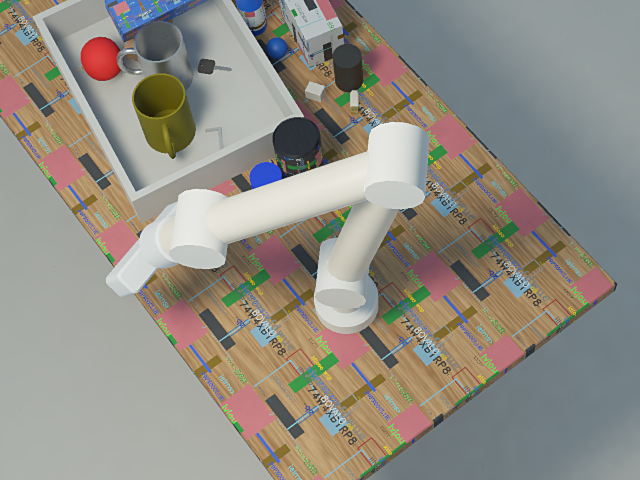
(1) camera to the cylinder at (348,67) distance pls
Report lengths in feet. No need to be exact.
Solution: approximately 7 feet
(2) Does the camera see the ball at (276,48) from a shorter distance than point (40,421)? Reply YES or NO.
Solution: YES
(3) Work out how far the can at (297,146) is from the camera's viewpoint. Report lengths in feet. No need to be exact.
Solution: approximately 7 feet
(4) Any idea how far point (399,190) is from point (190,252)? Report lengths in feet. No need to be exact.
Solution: approximately 1 foot
